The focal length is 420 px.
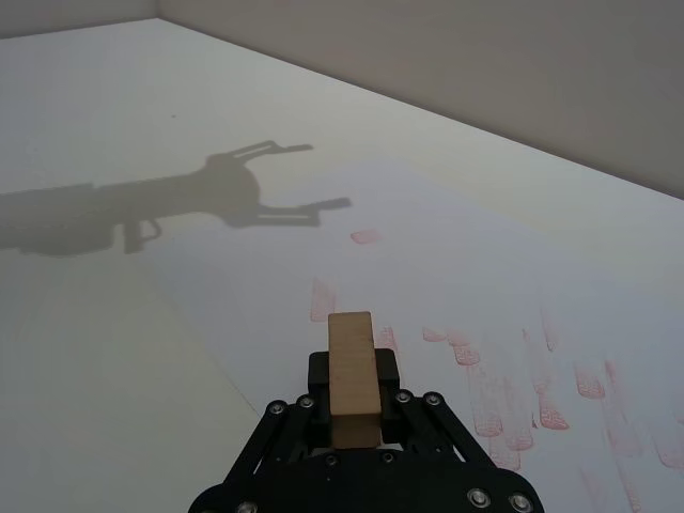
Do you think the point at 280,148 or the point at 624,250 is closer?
the point at 624,250

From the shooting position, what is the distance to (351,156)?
0.34m

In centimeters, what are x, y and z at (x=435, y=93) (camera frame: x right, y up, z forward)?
(9.3, 16.6, 42.6)

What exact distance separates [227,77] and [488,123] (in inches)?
10.96

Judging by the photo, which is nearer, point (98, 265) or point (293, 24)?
point (98, 265)

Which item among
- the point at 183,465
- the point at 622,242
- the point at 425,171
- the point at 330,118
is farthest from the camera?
the point at 330,118

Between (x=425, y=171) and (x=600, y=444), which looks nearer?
(x=600, y=444)

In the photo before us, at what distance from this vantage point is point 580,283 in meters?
0.25

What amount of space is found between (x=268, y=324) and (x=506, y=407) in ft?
0.40

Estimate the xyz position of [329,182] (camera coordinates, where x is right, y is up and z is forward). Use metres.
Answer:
(-0.011, 0.054, 0.306)

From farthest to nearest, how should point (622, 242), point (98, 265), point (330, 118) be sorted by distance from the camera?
point (330, 118) → point (622, 242) → point (98, 265)

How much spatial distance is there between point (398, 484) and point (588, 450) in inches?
5.06

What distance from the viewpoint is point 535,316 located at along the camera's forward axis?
0.23 meters

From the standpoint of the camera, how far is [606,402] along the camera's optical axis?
196 millimetres

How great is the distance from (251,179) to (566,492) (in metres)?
0.26

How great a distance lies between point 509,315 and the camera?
0.23 meters

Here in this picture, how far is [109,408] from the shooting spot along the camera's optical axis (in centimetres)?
17.8

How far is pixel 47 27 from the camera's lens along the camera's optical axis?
53.3cm

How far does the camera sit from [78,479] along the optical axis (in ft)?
0.51

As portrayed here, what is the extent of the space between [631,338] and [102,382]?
0.26 meters

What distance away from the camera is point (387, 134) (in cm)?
36.7

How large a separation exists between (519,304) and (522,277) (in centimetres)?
2.1

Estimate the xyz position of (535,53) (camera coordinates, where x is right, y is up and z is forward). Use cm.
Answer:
(16.3, 17.2, 35.3)
